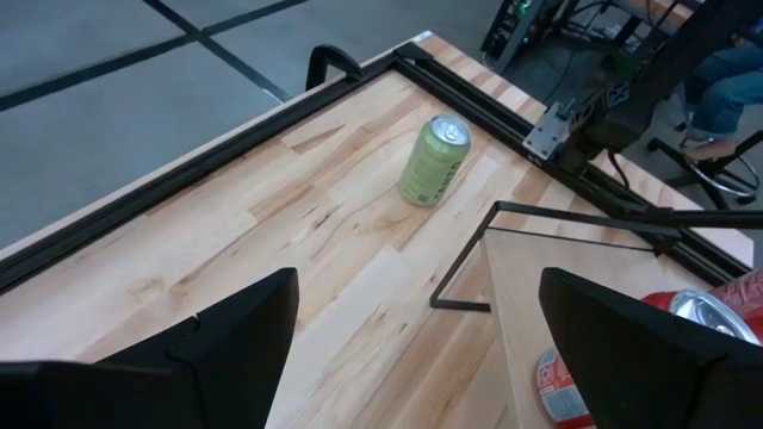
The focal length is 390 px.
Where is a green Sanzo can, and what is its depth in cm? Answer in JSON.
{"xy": [444, 143], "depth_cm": 46.3}
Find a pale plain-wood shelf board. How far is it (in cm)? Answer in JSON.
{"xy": [624, 268], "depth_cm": 37.9}
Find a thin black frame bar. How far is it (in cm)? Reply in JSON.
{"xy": [713, 266], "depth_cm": 63.7}
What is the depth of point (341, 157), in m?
0.575
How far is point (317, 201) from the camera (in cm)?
51.8
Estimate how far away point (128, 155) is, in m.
1.445
